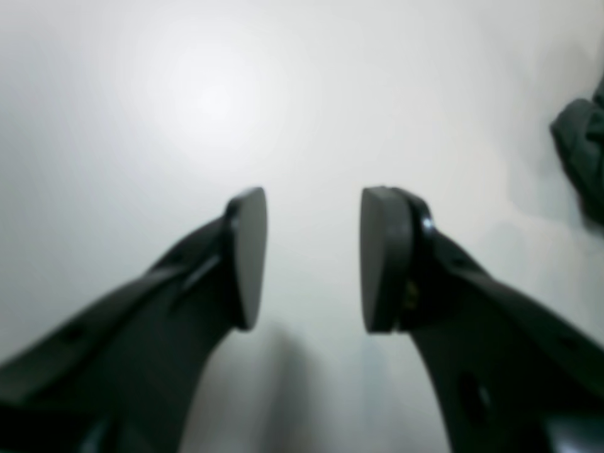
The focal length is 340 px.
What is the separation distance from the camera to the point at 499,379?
0.063 m

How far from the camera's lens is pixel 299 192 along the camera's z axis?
19.0 centimetres

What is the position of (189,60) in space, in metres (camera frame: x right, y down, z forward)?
(-0.058, -0.086, 0.180)

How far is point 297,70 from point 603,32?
13.53 inches

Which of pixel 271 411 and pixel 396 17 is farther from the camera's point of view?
pixel 396 17

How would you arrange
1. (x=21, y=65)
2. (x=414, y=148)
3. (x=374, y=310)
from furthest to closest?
1. (x=414, y=148)
2. (x=21, y=65)
3. (x=374, y=310)

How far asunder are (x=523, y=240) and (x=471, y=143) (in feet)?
0.262

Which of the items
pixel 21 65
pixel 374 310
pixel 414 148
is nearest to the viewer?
pixel 374 310

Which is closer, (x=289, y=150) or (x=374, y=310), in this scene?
(x=374, y=310)

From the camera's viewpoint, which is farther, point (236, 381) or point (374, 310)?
point (236, 381)

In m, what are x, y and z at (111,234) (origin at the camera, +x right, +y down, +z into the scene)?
(-0.086, 0.004, 0.158)

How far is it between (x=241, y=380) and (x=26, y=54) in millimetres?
179

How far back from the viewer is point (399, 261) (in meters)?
0.084

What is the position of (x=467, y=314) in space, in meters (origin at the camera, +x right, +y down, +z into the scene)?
(0.036, 0.019, 0.073)

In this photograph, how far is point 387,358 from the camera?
19.0 centimetres

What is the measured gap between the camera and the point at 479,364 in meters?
0.070

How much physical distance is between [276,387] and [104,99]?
0.162 metres

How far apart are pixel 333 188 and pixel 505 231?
0.437 ft

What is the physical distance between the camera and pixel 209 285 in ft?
0.280

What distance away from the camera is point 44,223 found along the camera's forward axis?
151 mm

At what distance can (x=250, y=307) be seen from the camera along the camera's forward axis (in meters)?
0.103

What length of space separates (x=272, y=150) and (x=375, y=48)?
0.103 meters

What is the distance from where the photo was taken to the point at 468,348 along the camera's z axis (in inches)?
2.87
